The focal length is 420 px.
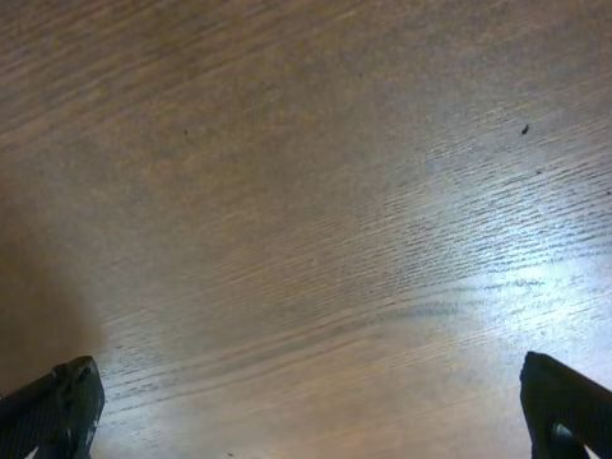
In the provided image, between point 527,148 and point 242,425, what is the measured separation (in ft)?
0.785

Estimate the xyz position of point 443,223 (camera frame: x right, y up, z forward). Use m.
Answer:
(0.072, 0.003, 0.218)

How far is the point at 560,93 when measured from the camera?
19.1 cm

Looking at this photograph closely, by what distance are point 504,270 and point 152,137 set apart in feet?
0.650

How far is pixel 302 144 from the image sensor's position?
19.8cm

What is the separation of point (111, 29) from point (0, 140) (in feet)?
0.255

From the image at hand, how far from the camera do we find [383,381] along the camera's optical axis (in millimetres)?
263

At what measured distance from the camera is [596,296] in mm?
240

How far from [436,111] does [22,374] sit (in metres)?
0.285

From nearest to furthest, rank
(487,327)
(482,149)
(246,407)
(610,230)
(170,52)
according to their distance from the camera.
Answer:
(170,52) < (482,149) < (610,230) < (487,327) < (246,407)

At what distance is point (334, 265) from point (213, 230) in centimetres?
6.8

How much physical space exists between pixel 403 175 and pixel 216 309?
127 millimetres

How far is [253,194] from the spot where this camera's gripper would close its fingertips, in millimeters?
127

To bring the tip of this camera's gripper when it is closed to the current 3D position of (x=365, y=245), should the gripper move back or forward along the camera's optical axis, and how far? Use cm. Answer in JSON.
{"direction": "forward", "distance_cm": 12.7}

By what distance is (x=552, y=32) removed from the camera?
0.591 feet

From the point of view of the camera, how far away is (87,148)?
19.6 centimetres

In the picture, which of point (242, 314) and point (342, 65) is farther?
point (242, 314)

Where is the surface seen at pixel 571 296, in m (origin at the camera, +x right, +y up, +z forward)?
(0.153, -0.039, 0.239)

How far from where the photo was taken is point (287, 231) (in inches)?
8.54

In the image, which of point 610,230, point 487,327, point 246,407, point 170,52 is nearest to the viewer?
point 170,52

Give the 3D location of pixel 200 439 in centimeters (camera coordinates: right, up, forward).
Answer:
(-7.2, -14.4, 28.1)

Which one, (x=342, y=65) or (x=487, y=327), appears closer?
(x=342, y=65)

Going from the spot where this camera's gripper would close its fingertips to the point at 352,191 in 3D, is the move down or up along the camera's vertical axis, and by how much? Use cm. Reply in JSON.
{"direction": "up", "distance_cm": 5.3}

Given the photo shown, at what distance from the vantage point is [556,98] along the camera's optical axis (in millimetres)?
192

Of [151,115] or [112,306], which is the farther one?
[112,306]

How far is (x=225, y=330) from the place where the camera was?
24.3cm

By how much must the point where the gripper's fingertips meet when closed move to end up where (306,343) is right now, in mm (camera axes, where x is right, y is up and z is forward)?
(2, -34, 154)
